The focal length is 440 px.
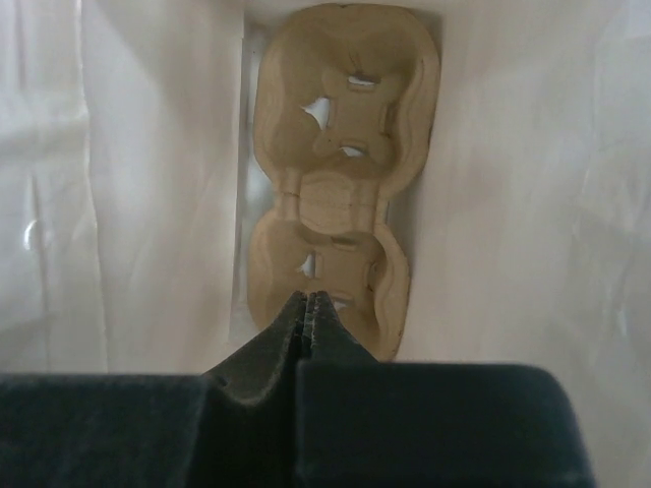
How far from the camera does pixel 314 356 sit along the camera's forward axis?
3.50 inches

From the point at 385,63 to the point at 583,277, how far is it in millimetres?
189

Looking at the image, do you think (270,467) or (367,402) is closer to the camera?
(367,402)

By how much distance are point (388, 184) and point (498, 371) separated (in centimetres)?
21.8

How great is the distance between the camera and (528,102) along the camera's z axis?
0.432 ft

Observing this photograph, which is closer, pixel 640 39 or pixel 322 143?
pixel 640 39

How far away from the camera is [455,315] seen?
18.6 centimetres

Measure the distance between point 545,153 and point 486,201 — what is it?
0.133ft

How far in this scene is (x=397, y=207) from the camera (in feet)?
0.85

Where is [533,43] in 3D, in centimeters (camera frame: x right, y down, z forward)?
(6.1, -5.9, 12.8)

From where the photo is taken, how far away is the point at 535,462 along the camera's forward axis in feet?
0.10

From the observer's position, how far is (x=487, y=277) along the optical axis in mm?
156

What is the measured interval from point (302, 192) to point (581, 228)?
0.582ft

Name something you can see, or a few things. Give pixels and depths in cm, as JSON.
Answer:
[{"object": "cup carrier", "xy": [337, 193], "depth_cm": 25.7}]

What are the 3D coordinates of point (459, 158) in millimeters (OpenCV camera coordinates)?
(59, -38, 192)

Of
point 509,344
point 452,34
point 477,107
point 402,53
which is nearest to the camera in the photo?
point 509,344

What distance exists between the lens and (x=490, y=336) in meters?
0.15

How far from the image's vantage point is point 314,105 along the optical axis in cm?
28.3
